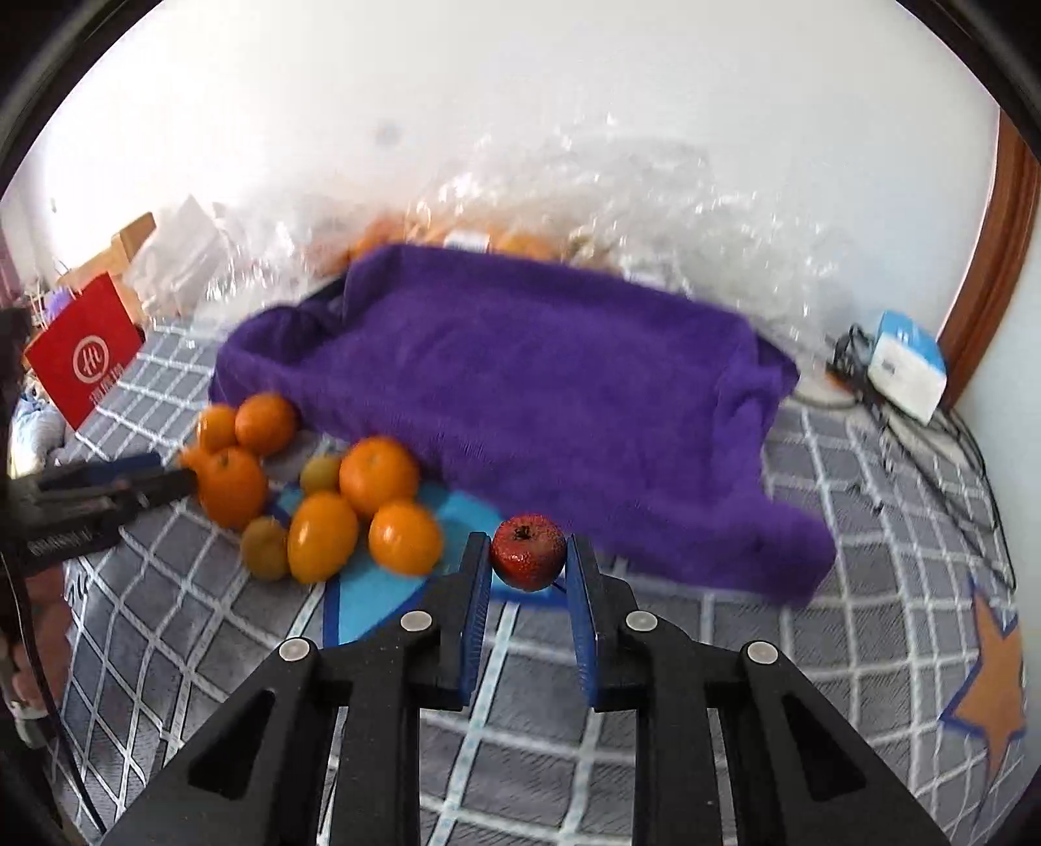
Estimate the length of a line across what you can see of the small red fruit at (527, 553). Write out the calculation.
Real size ≈ 2.3 cm
Opposite edges: (516, 588), (540, 515)
Size in the image = √((540 − 516)² + (588 − 515)²) = 77 px
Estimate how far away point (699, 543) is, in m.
0.15
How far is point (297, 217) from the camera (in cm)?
33.5
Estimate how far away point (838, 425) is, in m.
0.23
